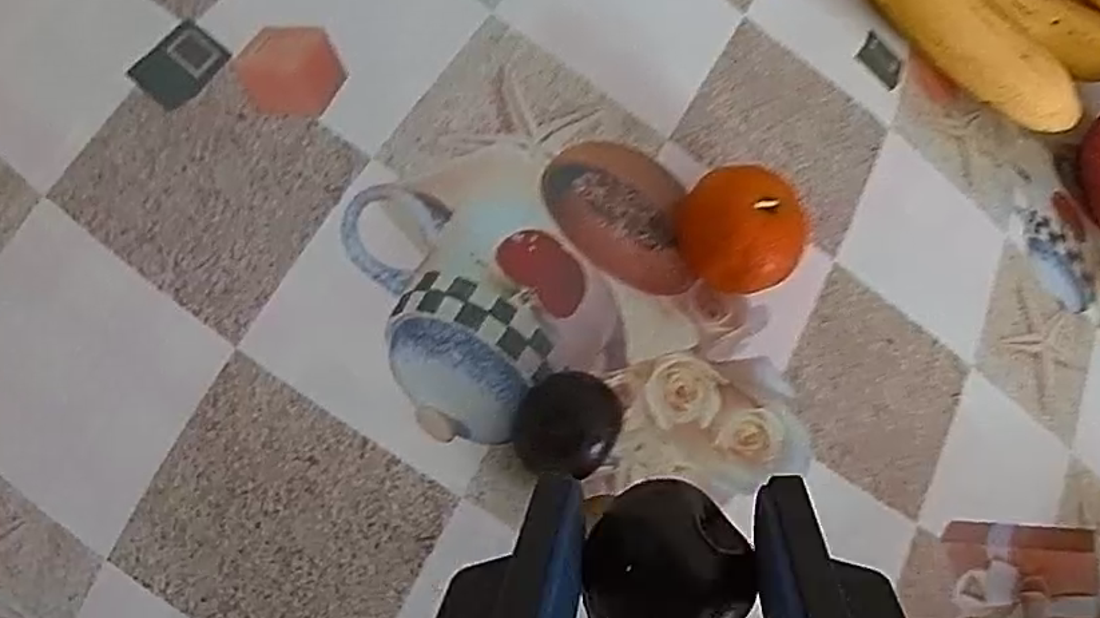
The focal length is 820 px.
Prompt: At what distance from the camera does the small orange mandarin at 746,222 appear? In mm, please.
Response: About 215 mm.

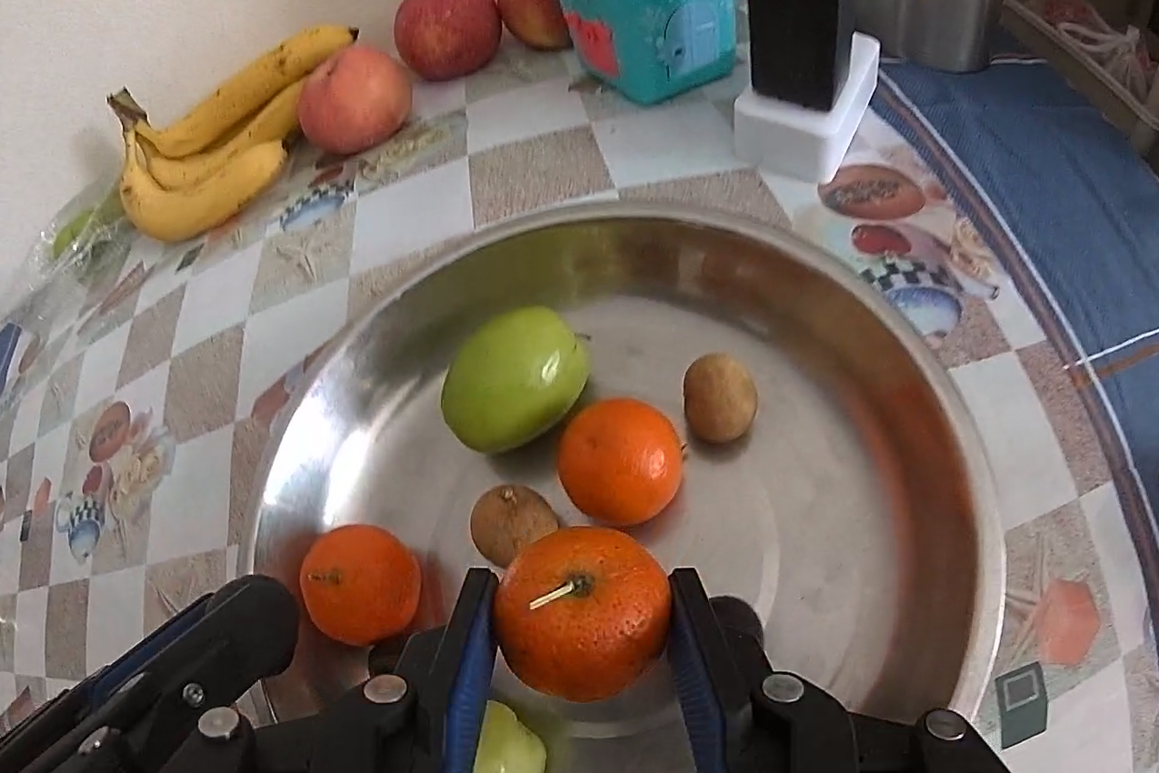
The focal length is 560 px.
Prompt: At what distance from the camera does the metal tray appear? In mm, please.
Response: About 153 mm.

